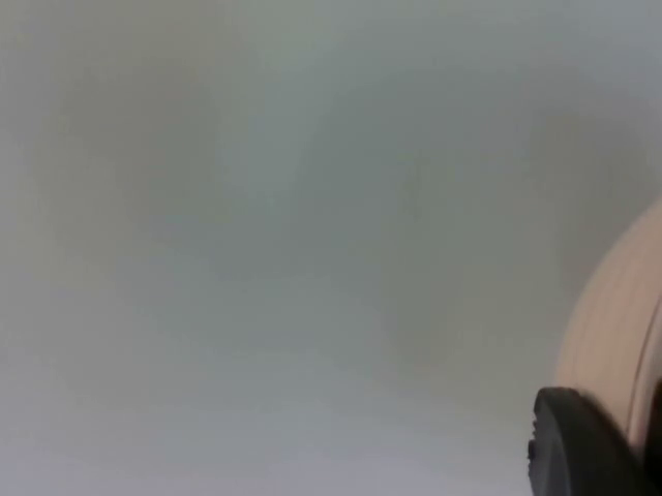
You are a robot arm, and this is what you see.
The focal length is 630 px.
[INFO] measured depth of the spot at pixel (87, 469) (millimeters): 219
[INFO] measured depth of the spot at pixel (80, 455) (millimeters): 219
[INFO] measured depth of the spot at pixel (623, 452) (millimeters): 92
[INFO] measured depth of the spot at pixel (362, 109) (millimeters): 237
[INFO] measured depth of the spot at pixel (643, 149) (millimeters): 251
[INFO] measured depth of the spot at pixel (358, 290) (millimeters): 234
